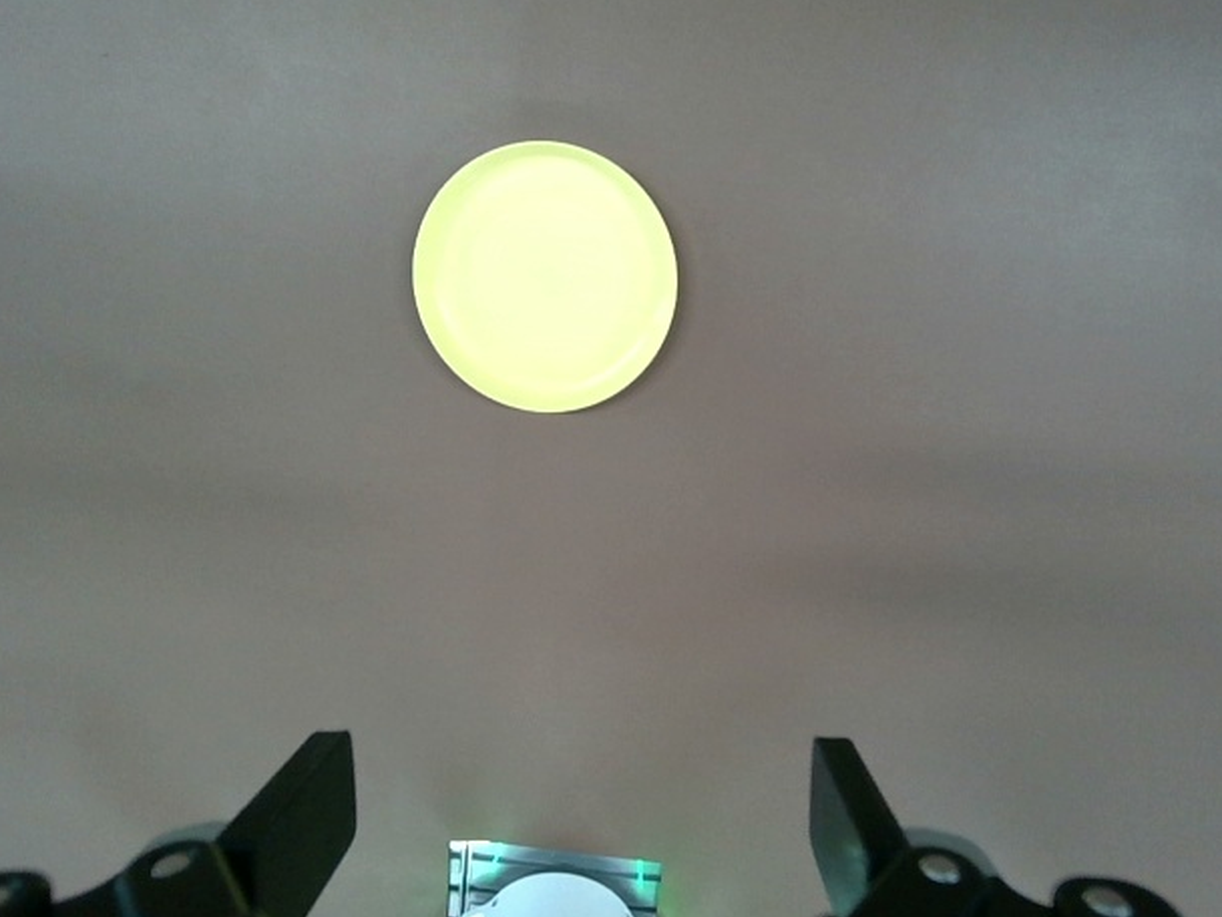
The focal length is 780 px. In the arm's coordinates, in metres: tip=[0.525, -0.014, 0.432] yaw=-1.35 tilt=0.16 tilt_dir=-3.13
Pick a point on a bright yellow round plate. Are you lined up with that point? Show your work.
Bright yellow round plate: pixel (545, 264)
Where the gripper would land: (641, 397)
Offset right in the picture ~ -0.068 m
Offset up in the picture ~ 0.096 m
Picture right, in the arm's axes = (cos(yaw), sin(yaw)) = (cos(-1.35), sin(-1.35)) = (0.219, -0.976)
Picture up, in the arm's axes = (-sin(yaw), cos(yaw)) = (0.976, 0.219)
Move = offset right * picture right + offset up * picture up = -0.068 * (0.219, -0.976) + 0.096 * (0.976, 0.219) = (0.079, 0.087) m
New position = tip + move = (0.525, -0.014) + (0.079, 0.087) = (0.604, 0.073) m
Length of the move = sqrt(0.079**2 + 0.087**2) = 0.118 m
Lined up (within 0.02 m)? 0.118 >= 0.02, so no
